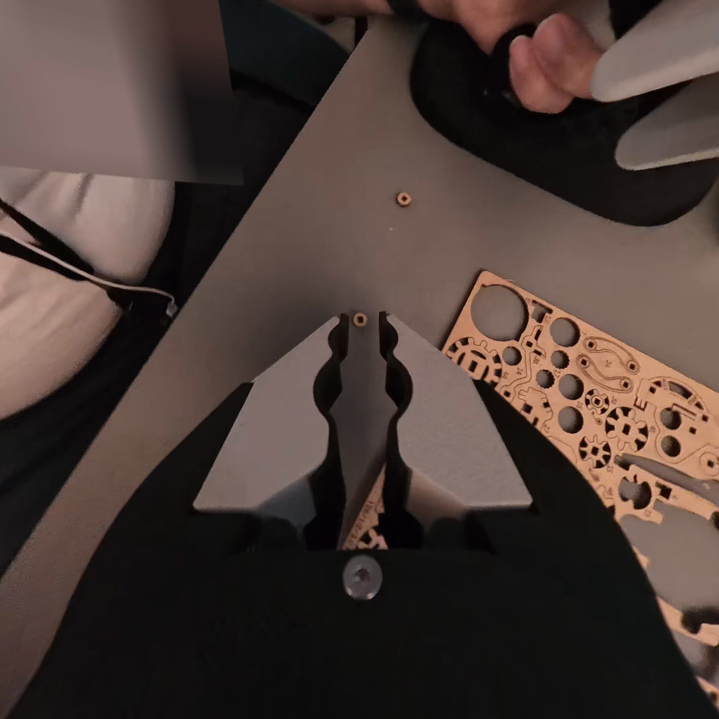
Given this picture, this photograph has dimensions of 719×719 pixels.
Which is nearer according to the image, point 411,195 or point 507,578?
point 507,578

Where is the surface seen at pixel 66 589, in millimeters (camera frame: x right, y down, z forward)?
(-125, 97, 149)

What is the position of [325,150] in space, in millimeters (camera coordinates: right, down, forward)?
(-20, -120, 185)

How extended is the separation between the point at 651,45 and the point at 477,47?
0.132 m

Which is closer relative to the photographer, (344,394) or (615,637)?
(615,637)

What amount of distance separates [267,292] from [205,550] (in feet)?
0.436

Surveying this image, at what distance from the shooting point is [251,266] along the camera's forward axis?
0.173 meters

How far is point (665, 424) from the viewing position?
0.555 ft

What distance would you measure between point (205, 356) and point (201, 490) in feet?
0.363

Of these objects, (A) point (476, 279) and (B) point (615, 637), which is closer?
(B) point (615, 637)

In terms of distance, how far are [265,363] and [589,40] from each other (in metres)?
0.187

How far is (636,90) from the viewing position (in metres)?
0.087

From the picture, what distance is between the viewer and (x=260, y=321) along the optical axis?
169 millimetres

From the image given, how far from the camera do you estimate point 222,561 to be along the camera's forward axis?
0.058 metres

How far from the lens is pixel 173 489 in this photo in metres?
0.069

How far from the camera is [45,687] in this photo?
0.046 m

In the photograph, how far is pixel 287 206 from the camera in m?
0.179

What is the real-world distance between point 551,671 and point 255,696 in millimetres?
36

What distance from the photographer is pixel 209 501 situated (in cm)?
6.7

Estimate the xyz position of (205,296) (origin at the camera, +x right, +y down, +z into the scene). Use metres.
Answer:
(-0.079, -0.033, 0.170)

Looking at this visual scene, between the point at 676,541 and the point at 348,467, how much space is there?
0.163m
